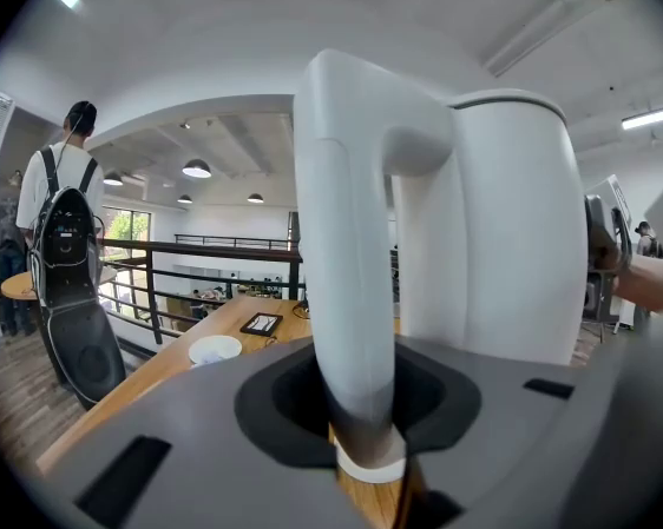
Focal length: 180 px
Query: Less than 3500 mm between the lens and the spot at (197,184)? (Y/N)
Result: N
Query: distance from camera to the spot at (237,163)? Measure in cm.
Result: 518.0 cm
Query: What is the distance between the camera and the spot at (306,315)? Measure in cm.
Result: 78.2 cm
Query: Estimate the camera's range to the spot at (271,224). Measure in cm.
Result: 692.6 cm
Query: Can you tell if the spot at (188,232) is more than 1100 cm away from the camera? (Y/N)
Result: N
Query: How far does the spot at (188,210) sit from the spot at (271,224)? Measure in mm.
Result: 3895 mm
